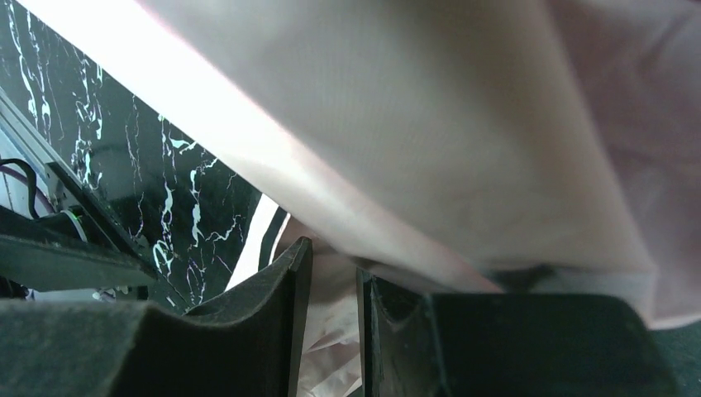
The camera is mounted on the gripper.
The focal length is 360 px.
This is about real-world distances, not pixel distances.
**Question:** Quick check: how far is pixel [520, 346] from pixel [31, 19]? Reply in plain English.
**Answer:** Measured in 3D, the distance from pixel [520, 346] to pixel [31, 19] is 443 mm.

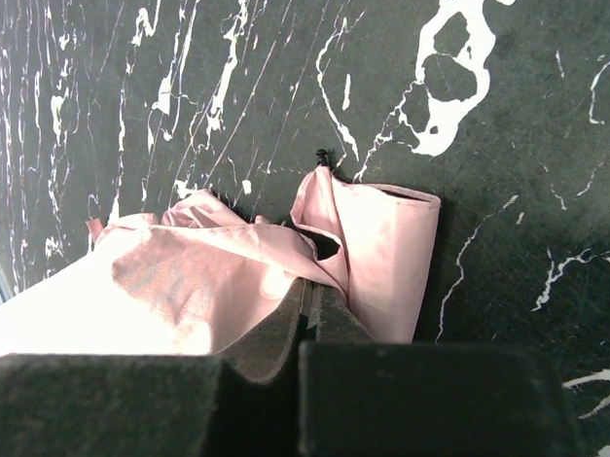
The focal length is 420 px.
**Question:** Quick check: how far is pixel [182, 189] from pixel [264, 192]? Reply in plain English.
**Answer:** Measured in 3D, the distance from pixel [182, 189] to pixel [264, 192] is 67 mm.

